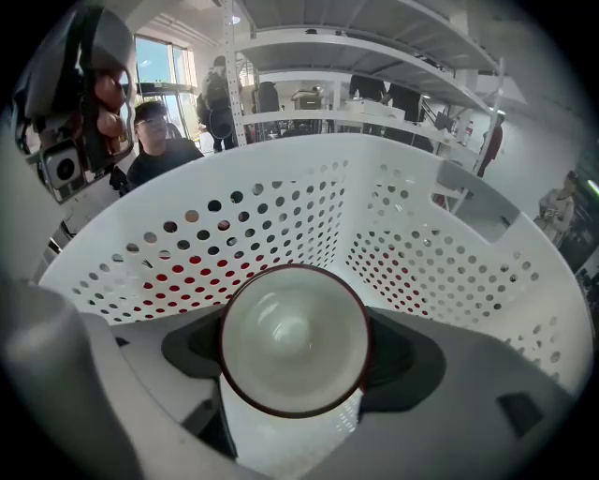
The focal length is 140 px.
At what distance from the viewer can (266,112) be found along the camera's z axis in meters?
0.62

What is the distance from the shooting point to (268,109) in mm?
733

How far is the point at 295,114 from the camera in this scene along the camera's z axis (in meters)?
0.62

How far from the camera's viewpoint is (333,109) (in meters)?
0.69

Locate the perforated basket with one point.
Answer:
(280,211)

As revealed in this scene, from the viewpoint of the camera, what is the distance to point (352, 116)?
2.034ft

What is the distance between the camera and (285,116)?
0.63 meters
